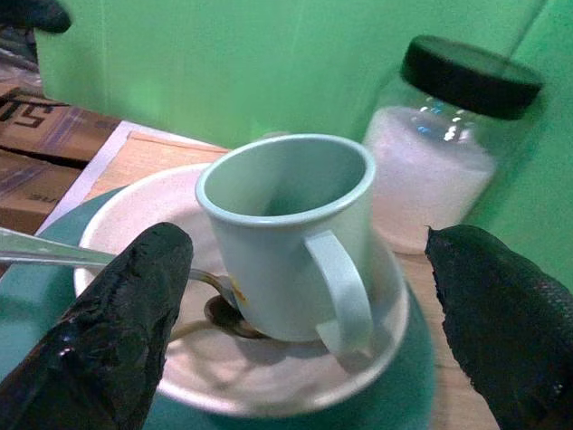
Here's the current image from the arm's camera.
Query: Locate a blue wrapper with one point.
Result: I'd need a view that shows the blue wrapper, and this one doesn't.
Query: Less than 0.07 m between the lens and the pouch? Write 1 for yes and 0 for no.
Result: I can't find the pouch in this picture.
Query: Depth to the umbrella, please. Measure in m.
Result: I can't tell, because I don't see any umbrella.
